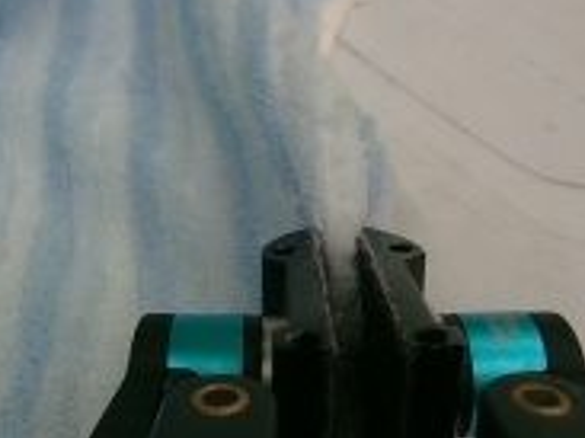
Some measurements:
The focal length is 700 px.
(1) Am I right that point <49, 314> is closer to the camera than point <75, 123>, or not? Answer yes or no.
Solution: yes
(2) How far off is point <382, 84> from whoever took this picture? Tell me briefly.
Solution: Somewhere near 155 mm.
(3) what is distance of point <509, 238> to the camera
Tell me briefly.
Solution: It's roughly 131 mm from the lens.
